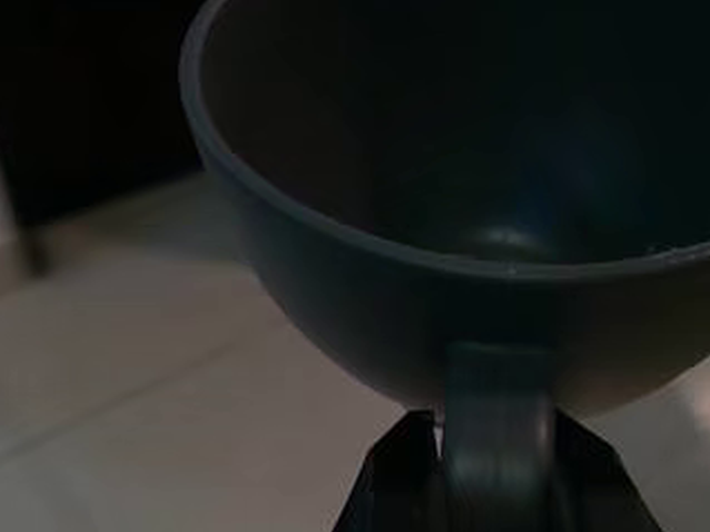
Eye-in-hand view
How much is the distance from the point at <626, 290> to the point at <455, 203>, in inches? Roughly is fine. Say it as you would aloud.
Three inches
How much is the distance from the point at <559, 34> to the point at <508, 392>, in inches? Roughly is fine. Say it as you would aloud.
Three inches
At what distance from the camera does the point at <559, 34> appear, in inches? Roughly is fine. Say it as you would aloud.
Six inches
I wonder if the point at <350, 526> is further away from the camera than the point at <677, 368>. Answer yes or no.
No
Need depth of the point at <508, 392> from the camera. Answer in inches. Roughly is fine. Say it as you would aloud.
Four inches
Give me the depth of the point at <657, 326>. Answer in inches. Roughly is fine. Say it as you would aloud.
Four inches
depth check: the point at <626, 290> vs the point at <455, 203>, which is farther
The point at <455, 203>
